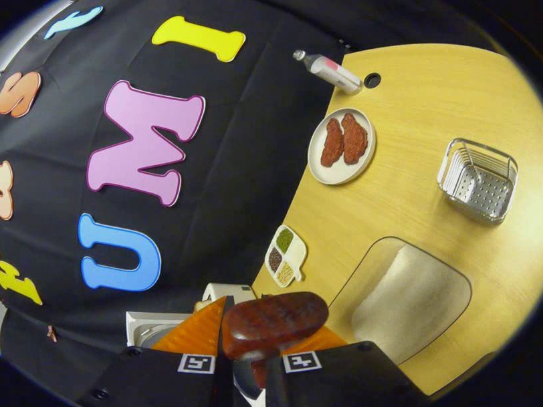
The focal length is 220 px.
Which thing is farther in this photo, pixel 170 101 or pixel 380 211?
pixel 170 101

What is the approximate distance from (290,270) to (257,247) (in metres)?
0.24

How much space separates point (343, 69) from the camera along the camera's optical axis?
39.7 centimetres

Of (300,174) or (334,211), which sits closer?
(334,211)

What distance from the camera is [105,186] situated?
49.9 cm

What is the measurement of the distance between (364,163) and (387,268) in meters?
0.23

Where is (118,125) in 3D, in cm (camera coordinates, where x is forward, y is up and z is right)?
(46.2, 25.6, -42.8)

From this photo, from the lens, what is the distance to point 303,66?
61.0 cm

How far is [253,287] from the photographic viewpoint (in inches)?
29.00

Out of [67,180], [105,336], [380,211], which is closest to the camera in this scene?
[380,211]

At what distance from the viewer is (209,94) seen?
53.7cm

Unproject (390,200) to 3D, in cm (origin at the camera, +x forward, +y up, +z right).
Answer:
(35.2, 0.5, 22.0)

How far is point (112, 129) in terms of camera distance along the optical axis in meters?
0.46

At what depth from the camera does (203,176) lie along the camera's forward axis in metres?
0.61

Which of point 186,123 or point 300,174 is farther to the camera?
point 300,174

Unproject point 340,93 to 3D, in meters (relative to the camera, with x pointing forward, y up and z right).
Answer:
(0.508, 0.344, 0.203)

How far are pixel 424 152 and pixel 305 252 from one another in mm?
374

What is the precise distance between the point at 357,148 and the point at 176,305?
0.80 metres

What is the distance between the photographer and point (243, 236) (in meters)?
0.73

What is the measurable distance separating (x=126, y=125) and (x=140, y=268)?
523 mm

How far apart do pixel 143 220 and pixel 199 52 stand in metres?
0.63

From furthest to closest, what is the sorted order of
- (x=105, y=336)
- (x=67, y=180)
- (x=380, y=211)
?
(x=105, y=336) > (x=67, y=180) > (x=380, y=211)

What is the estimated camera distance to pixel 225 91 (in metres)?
0.55
